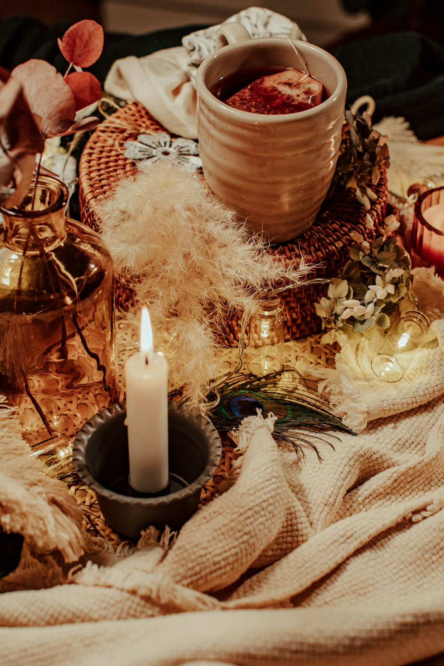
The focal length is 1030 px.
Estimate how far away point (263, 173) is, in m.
0.595
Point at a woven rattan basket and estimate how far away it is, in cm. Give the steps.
Pixel: (308, 245)
Edge pixels: (82, 154), (343, 264)
Apparent size = √((343 − 82)² + (264 − 154)²) = 283 px
Real size ≈ 18.4 cm
Distance = focal length × real size / apparent size = 1030 × 18.4 / 283 = 67.0 cm
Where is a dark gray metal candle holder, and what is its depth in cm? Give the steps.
Pixel: (114, 468)
Edge pixels: (78, 473), (218, 461)
Apparent size = √((218 − 78)² + (473 − 461)²) = 141 px
Real size ≈ 7.4 cm
Distance = focal length × real size / apparent size = 1030 × 7.4 / 141 = 54.1 cm
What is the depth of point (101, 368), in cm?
61.2
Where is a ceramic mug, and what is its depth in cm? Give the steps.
Pixel: (269, 144)
Edge pixels: (239, 24), (283, 240)
Apparent size = √((283 − 239)² + (240 − 24)²) = 220 px
Real size ≈ 13.0 cm
Distance = focal length × real size / apparent size = 1030 × 13.0 / 220 = 60.9 cm
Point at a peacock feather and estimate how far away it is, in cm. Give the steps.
Pixel: (279, 402)
Edge pixels: (212, 391), (353, 433)
Apparent size = √((353 − 212)² + (433 − 391)²) = 147 px
Real size ≈ 8.8 cm
Distance = focal length × real size / apparent size = 1030 × 8.8 / 147 = 61.7 cm
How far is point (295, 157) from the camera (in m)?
0.589
